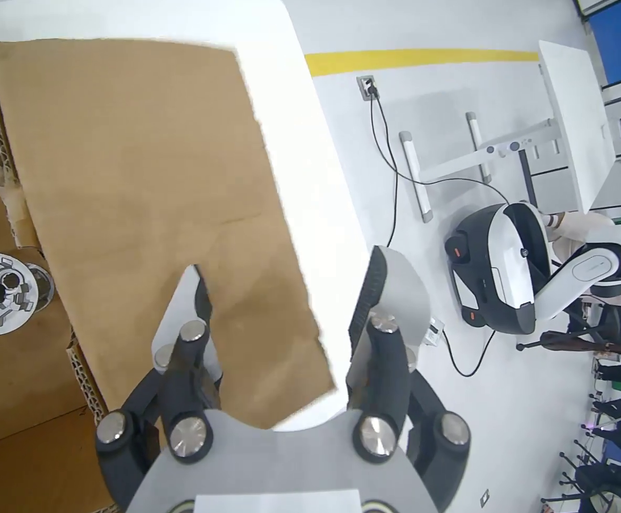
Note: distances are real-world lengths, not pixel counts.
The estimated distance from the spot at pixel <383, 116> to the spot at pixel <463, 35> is 1.22 metres.
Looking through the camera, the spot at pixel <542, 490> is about 1.95 metres away.
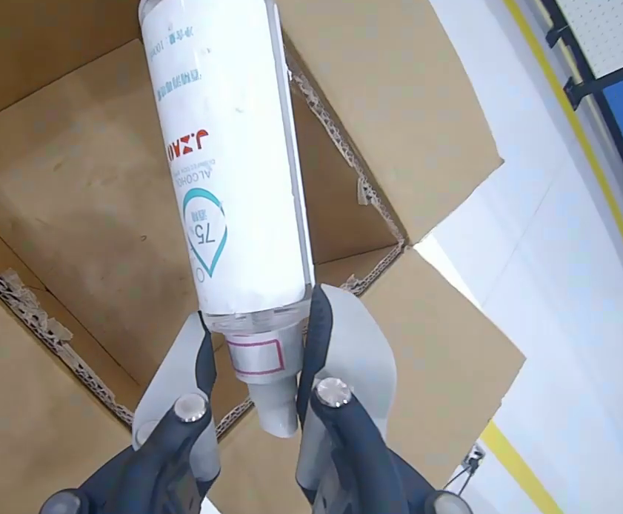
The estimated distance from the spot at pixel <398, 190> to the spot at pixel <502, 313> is 1.54 metres.
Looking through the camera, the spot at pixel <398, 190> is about 0.31 metres away.
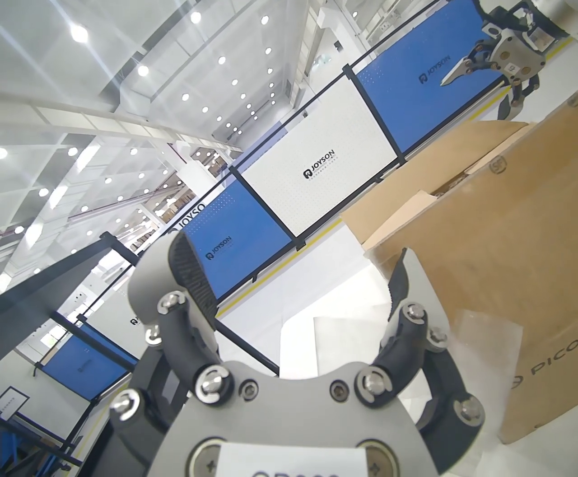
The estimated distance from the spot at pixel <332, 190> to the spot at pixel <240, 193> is 0.99 metres.
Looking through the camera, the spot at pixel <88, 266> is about 0.53 metres away.
